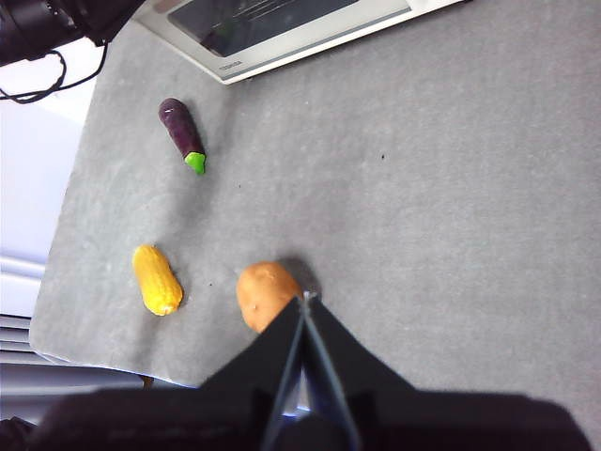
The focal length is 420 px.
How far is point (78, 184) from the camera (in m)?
0.895
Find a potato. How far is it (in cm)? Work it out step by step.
Location: (260, 293)
Opposite edges: (240, 311), (286, 270)
Size in the image = √((286 − 240)² + (311 − 270)²) = 62 px
Physical size ≈ 6.3 cm
Distance = focal length × physical size ÷ size in the image = 420 × 6.3 ÷ 62 = 42.7 cm
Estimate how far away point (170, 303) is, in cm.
55.6
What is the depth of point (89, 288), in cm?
74.3
